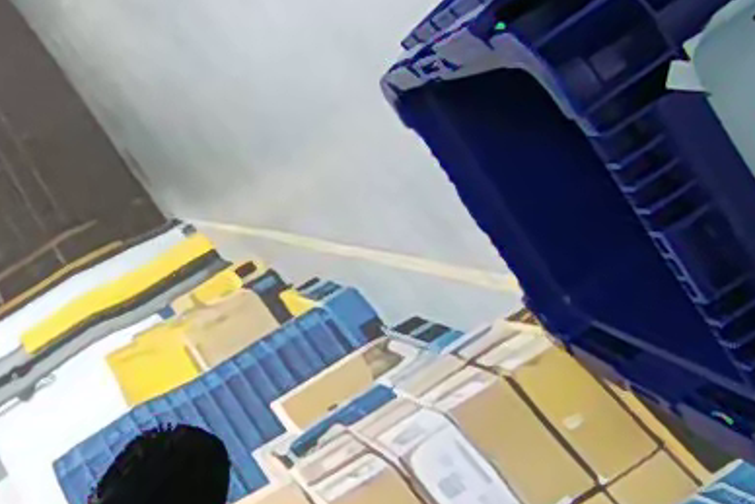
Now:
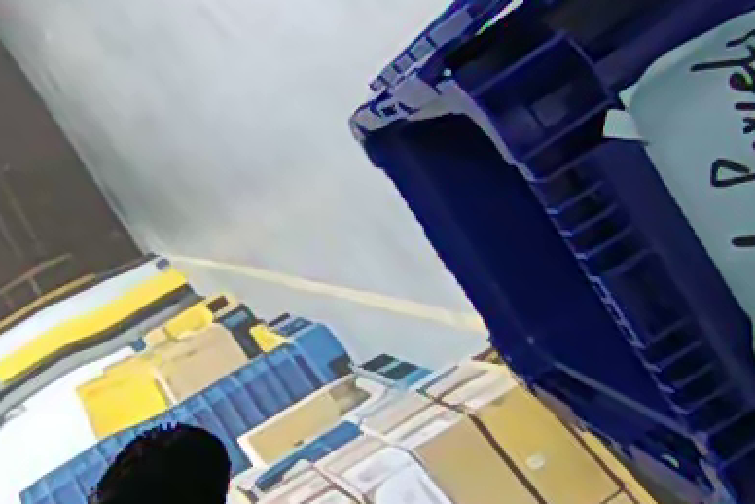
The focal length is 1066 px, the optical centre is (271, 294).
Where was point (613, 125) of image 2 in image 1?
[677, 76]
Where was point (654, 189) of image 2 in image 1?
[717, 141]
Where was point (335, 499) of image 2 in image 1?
[371, 462]
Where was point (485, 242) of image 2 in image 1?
[521, 201]
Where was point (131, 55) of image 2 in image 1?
[149, 19]
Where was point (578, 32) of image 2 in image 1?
out of view
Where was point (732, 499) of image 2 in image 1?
out of view
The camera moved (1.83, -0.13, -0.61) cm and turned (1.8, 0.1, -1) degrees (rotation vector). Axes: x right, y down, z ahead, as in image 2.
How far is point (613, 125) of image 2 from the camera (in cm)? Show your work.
Same point in image 1: (677, 76)
Lens distortion: small
Without the rotation = (677, 76) rotated by (-1.8, -0.1, 1) degrees = (676, 118)
Shift in x = 676 - 613 = 63 px
Pixels from centre = 676 - 271 = 405 px
Depth = (focal length * move right - pixels from centre * move ahead) / shift = (1066 * 1.83 - 405 * (-0.61)) / 63 = (1950.78 - (-247.05)) / 63 = 2197.83 / 63 = 34.9 cm
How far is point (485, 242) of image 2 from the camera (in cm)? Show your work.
Same point in image 1: (521, 201)
Lens distortion: small
Without the rotation = (521, 201) rotated by (-1.8, -0.1, 1) degrees = (520, 239)
Shift in x = 520 - 485 = 35 px
Pixels from centre = 520 - 271 = 249 px
Depth = (focal length * move right - pixels from centre * move ahead) / shift = (1066 * 1.83 - 249 * (-0.61)) / 35 = (1950.78 - (-151.89)) / 35 = 2102.67 / 35 = 60.1 cm
